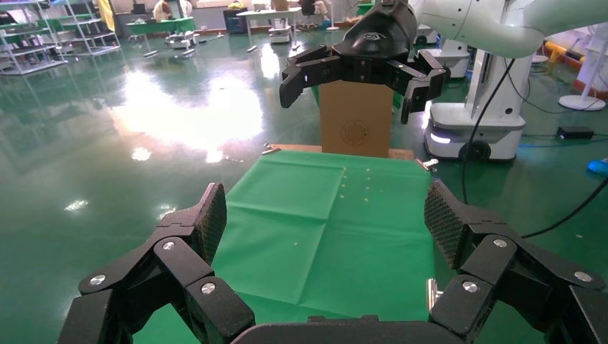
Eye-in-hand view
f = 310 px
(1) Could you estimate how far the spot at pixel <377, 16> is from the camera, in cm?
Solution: 30.2 centimeters
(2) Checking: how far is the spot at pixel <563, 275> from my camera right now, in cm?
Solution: 9.0 centimeters
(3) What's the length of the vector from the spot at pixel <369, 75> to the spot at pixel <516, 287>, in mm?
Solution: 251 millimeters
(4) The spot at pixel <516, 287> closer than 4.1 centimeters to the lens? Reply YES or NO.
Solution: NO
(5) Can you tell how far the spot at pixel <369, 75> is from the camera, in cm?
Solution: 31.0 centimeters
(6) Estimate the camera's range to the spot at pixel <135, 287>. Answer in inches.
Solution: 3.7 inches
